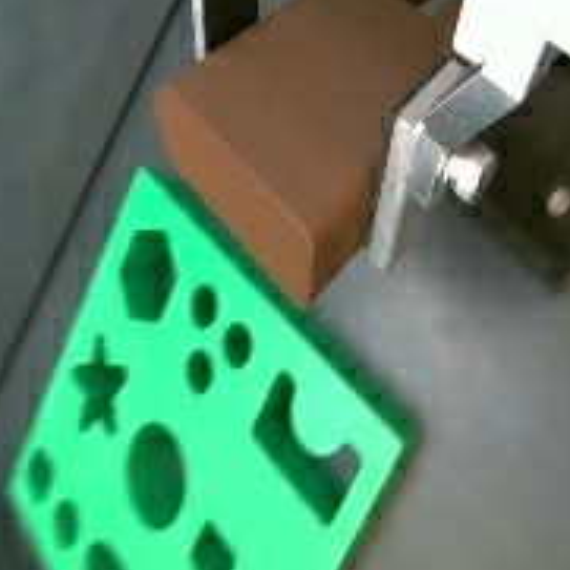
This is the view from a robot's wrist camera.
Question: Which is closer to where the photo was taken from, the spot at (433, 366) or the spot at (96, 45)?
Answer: the spot at (433, 366)

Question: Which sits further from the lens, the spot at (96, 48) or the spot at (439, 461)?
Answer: the spot at (96, 48)

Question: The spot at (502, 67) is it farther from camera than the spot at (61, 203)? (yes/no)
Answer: no

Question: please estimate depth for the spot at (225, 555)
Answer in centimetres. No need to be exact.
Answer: 34 cm

